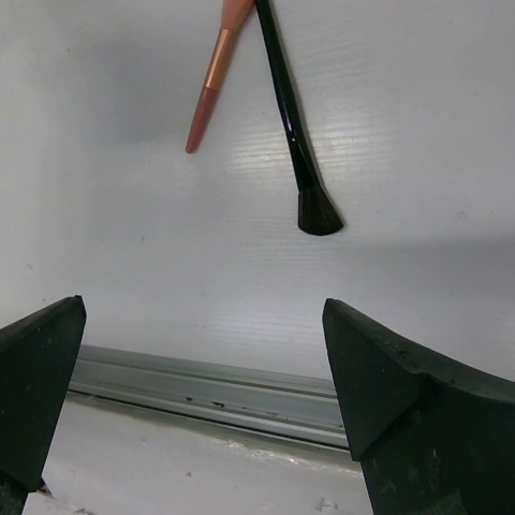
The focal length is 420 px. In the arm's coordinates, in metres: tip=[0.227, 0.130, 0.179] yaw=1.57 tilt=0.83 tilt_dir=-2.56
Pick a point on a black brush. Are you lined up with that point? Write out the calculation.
Black brush: pixel (319, 217)
Spot straight below the gripper: (334, 241)
Offset right in the image: about -0.009 m
Offset up in the image: about 0.017 m
Image right, in the arm's axes = (cos(yaw), sin(yaw)) = (cos(1.57), sin(1.57)) = (0.001, 1.000)
Image up, in the arm's axes = (-sin(yaw), cos(yaw)) = (-1.000, 0.001)
Move = offset right * image right + offset up * image up = -0.009 * (0.001, 1.000) + 0.017 * (-1.000, 0.001) = (-0.017, -0.009) m
New position = tip + move = (0.227, 0.130) + (-0.017, -0.009) = (0.210, 0.121) m
Distance to move = sqrt((-0.017)^2 + (-0.009)^2) = 0.019 m
Lined up (within 0.02 m)? 0.019 < 0.02, so yes
